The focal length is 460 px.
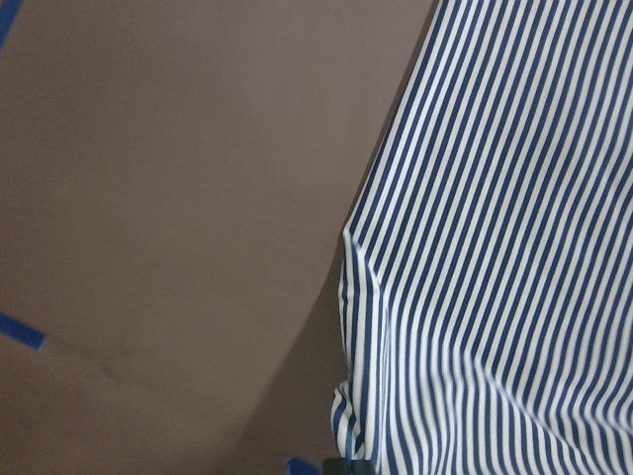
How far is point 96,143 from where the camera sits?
0.806 feet

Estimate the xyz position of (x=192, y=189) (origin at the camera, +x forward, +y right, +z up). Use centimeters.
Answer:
(24.5, -6.6, 2.7)

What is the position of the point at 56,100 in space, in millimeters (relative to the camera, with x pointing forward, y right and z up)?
(246, -139, 75)

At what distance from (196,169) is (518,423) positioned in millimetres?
218

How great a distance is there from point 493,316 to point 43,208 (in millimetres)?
247

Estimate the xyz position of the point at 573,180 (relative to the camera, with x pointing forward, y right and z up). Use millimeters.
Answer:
(243, 136, 32)

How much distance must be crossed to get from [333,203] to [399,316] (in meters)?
0.068

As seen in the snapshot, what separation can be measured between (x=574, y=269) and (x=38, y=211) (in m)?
0.288

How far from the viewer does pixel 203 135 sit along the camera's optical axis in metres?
0.245

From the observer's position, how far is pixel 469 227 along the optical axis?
243 millimetres

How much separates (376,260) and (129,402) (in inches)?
6.00

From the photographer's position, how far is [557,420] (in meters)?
0.246

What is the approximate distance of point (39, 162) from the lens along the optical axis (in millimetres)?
246

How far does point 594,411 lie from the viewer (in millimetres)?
246

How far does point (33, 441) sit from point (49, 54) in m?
0.209

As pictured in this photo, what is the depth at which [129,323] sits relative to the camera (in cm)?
24.6

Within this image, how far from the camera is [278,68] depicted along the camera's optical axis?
0.244 m

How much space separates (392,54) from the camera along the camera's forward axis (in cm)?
24.3
